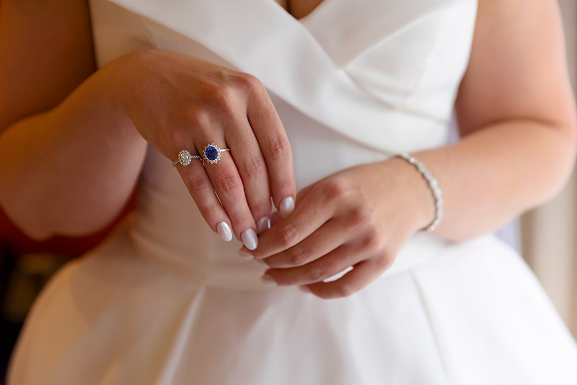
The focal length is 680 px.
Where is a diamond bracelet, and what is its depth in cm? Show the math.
Position in the image: (431, 187)
Edges: (407, 152), (439, 221)
Size in pixels = √((439 − 407)² + (221 − 152)²) = 76 px
Physical size ≈ 5.6 cm
Distance from the camera = focal length × physical size ÷ size in pixels = 680 × 5.6 ÷ 76 = 50.1 cm
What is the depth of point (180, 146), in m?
0.405
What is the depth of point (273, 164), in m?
0.412
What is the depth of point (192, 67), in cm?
42.6
